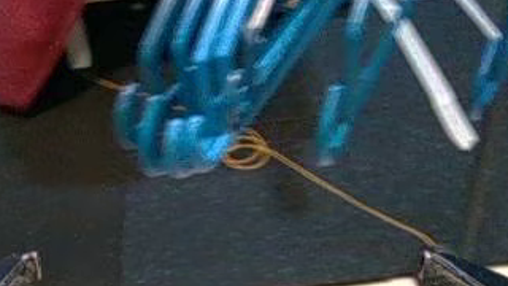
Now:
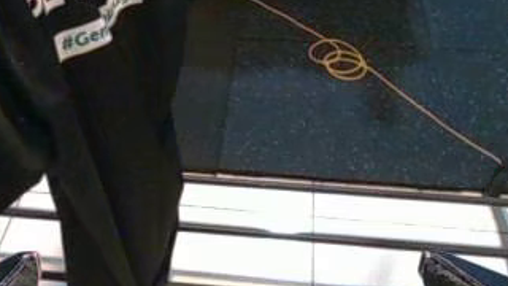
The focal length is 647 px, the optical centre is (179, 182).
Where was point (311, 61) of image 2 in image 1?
hidden
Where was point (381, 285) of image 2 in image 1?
out of view
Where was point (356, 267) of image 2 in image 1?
out of view
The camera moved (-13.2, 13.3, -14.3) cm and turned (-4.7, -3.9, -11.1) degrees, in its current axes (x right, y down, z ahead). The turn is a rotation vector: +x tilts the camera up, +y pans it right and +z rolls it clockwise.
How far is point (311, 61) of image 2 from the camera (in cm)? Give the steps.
Same point in image 1: hidden, so can't triangulate
Estimated depth ≈ 151.0 cm
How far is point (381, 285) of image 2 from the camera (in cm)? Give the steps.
Same point in image 1: out of view, so can't triangulate
Estimated depth ≈ 107.4 cm
